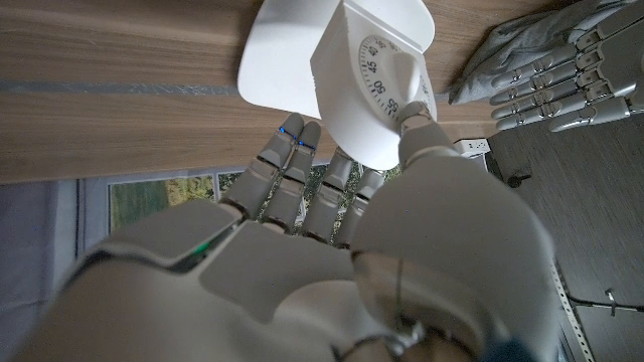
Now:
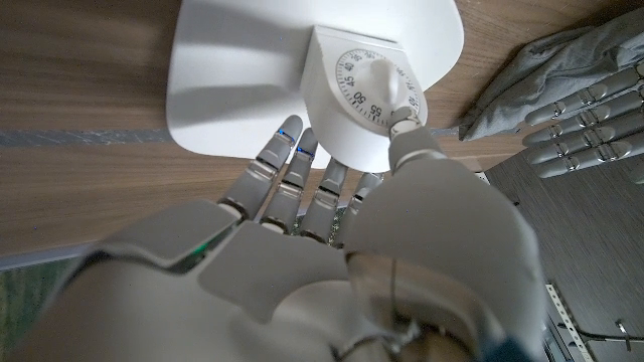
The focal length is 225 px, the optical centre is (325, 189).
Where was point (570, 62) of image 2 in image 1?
[528, 42]
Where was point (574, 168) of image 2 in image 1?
[522, 122]
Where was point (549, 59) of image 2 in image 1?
[513, 39]
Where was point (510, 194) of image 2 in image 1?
[523, 166]
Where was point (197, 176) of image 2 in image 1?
[244, 123]
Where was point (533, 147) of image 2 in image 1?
[497, 106]
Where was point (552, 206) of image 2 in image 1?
[564, 180]
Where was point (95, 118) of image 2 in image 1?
[193, 77]
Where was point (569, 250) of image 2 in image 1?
[573, 224]
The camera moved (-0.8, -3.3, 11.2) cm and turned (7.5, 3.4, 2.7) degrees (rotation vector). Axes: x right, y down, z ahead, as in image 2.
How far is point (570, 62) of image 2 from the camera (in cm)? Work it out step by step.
In image 1: (528, 42)
Lens distortion: small, but non-square pixels can throw off triangulation
Estimated depth ≈ 24.4 cm
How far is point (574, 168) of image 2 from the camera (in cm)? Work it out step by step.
In image 1: (522, 122)
Lens distortion: small
Corrected for the turn = (522, 122) rotated by (-7.5, -3.4, -2.7) degrees = (492, 147)
Disparity in x = 492 - 574 = -82 px
Pixels from centre = 492 - 325 = 167 px
Depth = (focal length · move right - pixels from centre · move ahead) / disparity = (225 · (-0.8) - 167 · 11.2) / (-82) = (-180 - 1870.4) / (-82) = -2050.4 / (-82) = 25.0 cm
